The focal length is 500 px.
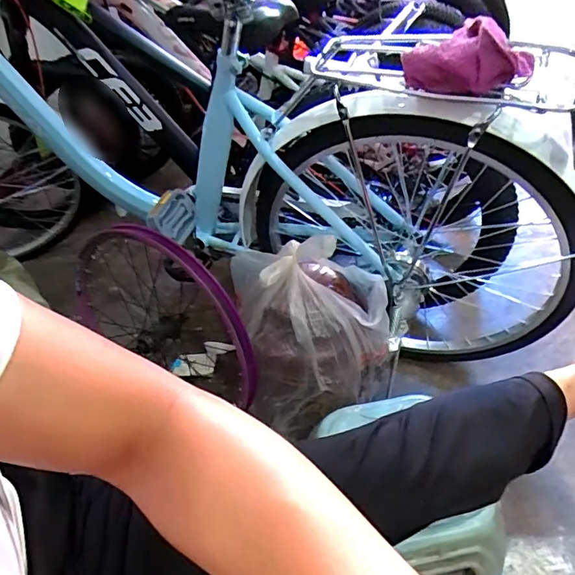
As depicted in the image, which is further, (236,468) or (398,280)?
(398,280)

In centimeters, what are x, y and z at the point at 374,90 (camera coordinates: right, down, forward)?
(11.5, -26.0, 65.5)

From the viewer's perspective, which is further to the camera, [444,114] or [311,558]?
[444,114]

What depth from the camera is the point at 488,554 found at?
0.627 m

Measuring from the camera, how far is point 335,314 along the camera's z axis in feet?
2.512

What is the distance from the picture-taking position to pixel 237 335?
0.793m

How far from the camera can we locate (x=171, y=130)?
1.054 metres

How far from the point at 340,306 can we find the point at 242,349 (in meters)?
0.172

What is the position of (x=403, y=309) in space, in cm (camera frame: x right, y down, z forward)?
(20.4, 3.9, 87.3)

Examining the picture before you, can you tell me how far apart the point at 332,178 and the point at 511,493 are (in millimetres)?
696

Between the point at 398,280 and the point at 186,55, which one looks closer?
the point at 398,280

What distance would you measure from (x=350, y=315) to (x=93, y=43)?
75.1 centimetres

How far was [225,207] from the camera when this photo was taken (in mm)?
1032

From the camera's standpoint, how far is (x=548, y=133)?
63.0 centimetres

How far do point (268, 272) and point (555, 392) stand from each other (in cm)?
42.4

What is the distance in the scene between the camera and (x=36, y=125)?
3.058 feet

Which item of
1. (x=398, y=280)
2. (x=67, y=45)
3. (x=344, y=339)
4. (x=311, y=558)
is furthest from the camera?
(x=67, y=45)

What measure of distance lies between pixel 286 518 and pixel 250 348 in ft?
1.786

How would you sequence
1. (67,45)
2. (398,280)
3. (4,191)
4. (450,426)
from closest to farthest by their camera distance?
1. (450,426)
2. (398,280)
3. (67,45)
4. (4,191)

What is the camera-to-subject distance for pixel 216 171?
0.963 meters

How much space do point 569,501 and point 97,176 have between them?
1.043 metres

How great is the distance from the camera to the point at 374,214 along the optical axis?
923 millimetres

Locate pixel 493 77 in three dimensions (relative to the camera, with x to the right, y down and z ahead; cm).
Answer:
(23.3, -23.8, 56.1)
